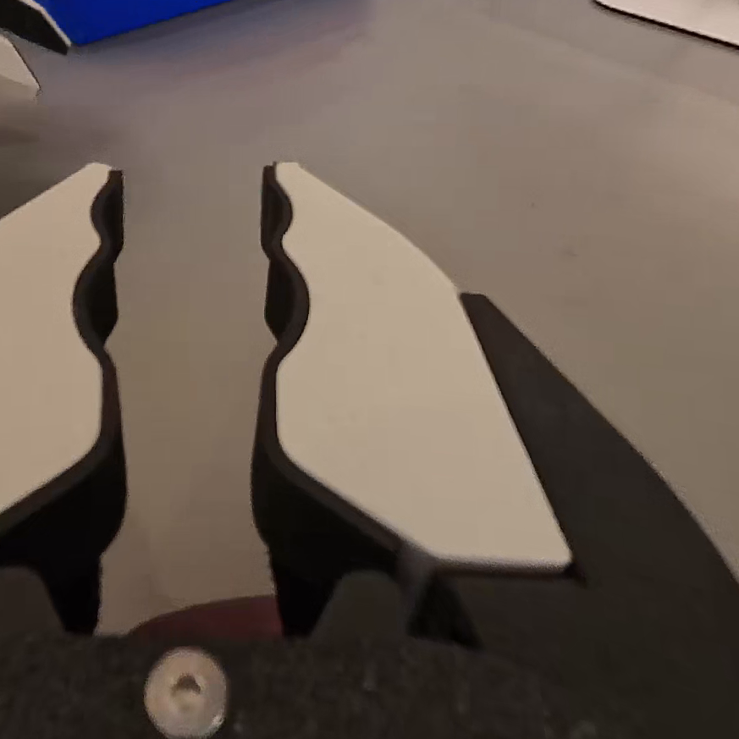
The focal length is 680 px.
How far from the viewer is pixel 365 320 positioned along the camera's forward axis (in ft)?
0.303

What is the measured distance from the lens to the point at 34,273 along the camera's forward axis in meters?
0.087

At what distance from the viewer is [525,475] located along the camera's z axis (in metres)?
0.079

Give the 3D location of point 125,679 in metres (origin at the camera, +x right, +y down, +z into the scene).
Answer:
(-0.019, 0.022, 0.053)

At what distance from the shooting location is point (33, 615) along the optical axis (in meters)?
0.057

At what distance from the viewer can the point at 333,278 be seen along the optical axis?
0.319 ft

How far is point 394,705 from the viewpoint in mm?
57

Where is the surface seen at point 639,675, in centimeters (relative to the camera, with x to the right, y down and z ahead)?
(1.9, 2.2, 6.8)

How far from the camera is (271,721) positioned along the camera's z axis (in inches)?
2.13

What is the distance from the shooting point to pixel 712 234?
315 millimetres

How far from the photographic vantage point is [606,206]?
1.058ft
